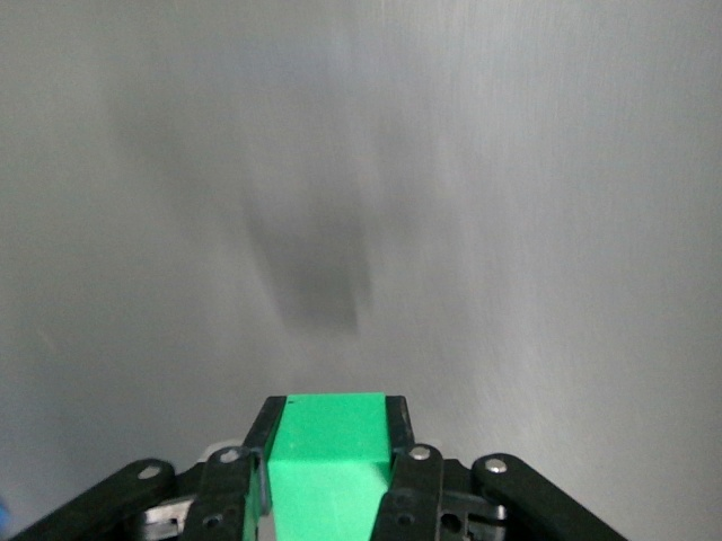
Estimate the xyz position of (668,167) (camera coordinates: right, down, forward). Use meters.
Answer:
(0.125, -0.044, 0.178)

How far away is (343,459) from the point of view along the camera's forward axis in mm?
123

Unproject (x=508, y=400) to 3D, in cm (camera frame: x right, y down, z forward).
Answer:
(7.0, 6.1, 21.3)

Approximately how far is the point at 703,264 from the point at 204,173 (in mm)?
224

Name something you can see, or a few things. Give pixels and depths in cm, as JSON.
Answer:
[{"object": "green cube", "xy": [331, 452], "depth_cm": 12.6}]

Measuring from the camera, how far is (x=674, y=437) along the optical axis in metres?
0.208

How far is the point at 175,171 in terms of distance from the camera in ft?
0.667

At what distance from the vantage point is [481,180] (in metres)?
0.188

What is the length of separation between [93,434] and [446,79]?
0.265m

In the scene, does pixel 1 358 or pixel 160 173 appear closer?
pixel 160 173

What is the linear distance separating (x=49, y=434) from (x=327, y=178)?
0.223m

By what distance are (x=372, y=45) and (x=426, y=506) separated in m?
0.169

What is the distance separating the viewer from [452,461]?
122 mm

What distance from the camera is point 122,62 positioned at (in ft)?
0.634

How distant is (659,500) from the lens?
8.55 inches

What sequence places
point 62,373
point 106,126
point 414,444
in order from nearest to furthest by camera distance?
point 414,444, point 106,126, point 62,373

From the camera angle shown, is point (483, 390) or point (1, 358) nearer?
point (483, 390)

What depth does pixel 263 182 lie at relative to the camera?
0.655 ft
